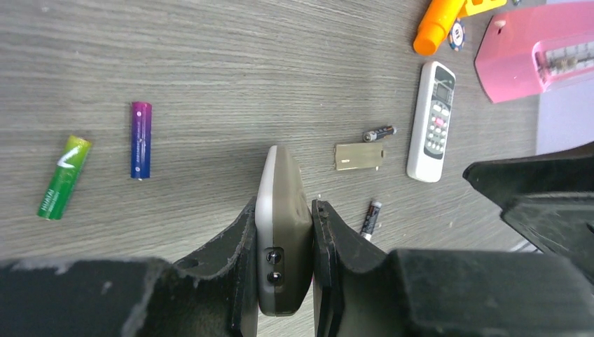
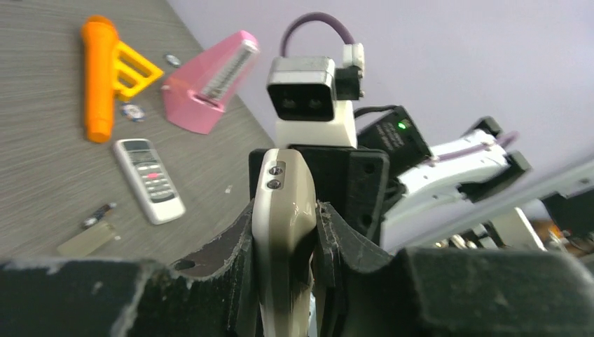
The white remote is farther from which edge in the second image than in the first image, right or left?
right
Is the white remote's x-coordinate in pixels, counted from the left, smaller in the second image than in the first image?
yes
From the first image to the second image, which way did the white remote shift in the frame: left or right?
left
